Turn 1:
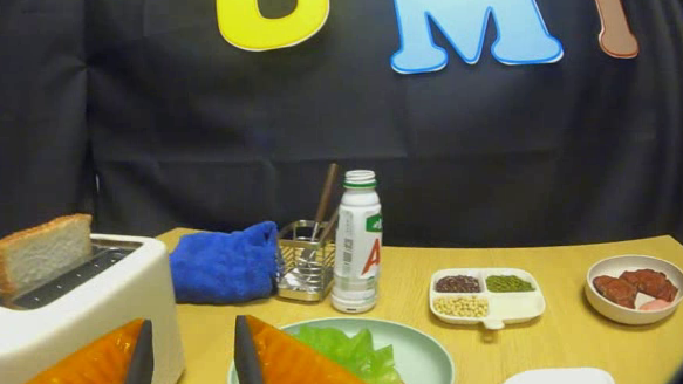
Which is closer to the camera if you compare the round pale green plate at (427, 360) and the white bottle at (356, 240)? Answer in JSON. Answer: {"value": "round pale green plate"}
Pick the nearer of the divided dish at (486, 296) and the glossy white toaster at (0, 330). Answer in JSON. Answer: {"value": "glossy white toaster"}
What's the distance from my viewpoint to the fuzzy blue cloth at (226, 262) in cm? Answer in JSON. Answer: {"value_cm": 51.6}
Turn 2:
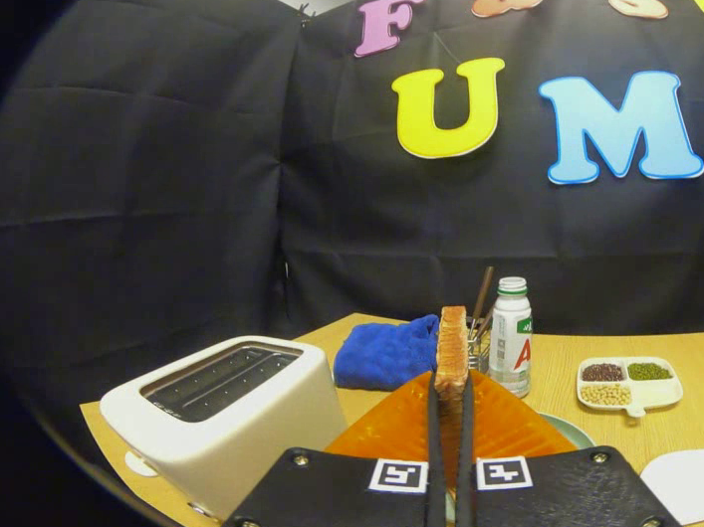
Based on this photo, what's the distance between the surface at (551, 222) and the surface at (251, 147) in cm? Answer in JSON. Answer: {"value_cm": 96.3}
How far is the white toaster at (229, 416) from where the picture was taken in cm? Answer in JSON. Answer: {"value_cm": 18.1}
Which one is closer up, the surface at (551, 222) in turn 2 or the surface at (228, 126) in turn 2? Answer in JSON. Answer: {"value": "surface at (551, 222) in turn 2"}
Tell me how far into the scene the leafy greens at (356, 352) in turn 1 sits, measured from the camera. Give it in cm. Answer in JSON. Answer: {"value_cm": 35.4}
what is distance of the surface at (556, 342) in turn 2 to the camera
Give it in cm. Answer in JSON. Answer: {"value_cm": 53.4}
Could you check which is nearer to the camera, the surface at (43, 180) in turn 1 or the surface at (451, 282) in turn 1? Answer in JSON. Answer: {"value": "surface at (451, 282) in turn 1"}
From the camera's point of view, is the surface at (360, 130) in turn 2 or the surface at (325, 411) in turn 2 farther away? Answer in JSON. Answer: {"value": "surface at (360, 130) in turn 2"}
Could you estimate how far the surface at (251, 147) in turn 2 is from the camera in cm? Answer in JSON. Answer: {"value_cm": 102.3}
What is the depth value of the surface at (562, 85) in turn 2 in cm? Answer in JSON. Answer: {"value_cm": 51.8}
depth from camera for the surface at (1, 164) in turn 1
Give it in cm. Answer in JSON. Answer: {"value_cm": 67.4}
